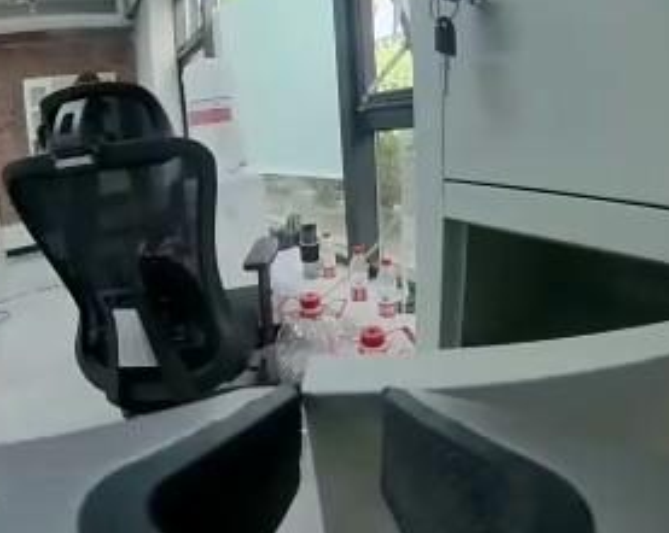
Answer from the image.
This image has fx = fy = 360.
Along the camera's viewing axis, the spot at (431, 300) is 32.2cm out.
